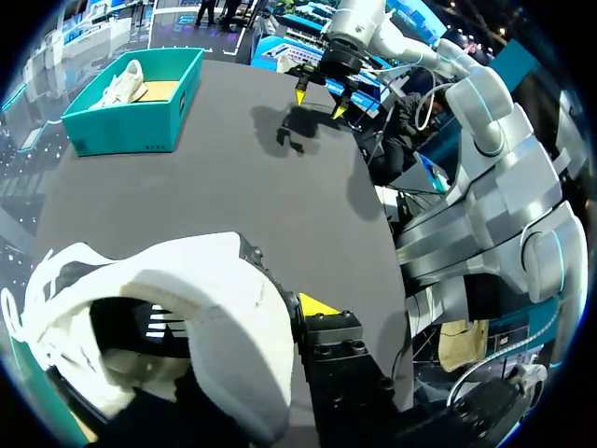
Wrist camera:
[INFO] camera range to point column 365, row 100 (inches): 87
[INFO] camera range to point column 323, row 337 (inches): 3
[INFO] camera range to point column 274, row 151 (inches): 20
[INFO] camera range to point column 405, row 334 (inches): 17
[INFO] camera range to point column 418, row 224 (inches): 31
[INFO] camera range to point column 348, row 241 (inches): 19
